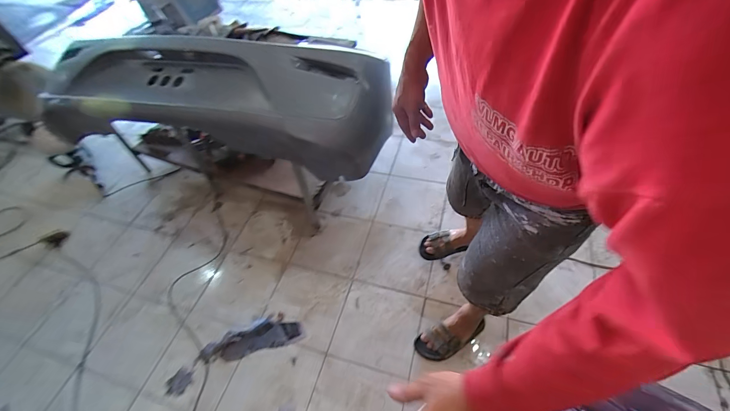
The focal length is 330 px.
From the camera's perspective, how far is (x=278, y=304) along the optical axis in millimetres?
1283

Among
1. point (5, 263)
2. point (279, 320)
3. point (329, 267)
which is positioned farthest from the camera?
point (5, 263)

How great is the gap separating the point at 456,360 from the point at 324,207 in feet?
2.840

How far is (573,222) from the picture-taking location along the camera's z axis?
50.0 cm

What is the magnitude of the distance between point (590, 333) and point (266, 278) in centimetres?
125.7

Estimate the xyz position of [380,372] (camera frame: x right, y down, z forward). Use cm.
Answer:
(5.3, 56.2, 110.2)

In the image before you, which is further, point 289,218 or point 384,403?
point 289,218

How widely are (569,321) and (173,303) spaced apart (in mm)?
1419

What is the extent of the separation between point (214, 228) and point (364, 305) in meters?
0.839

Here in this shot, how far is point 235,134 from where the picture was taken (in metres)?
1.307

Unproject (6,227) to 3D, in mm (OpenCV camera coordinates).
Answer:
(-1870, 117, 1710)

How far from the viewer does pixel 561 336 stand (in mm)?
330

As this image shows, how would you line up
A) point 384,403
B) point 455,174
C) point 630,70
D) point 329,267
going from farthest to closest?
1. point 329,267
2. point 384,403
3. point 455,174
4. point 630,70

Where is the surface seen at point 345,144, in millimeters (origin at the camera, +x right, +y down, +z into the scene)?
(-68, -216, 1159)

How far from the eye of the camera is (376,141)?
1.195m

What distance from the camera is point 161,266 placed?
144.3cm

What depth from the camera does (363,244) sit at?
4.653 ft

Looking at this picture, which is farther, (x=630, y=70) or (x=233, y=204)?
(x=233, y=204)

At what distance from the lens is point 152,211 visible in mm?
1676

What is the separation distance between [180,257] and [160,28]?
1076 millimetres

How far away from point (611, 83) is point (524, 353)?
12.04 inches

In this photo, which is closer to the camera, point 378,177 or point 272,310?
point 272,310

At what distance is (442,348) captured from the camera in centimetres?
108.7
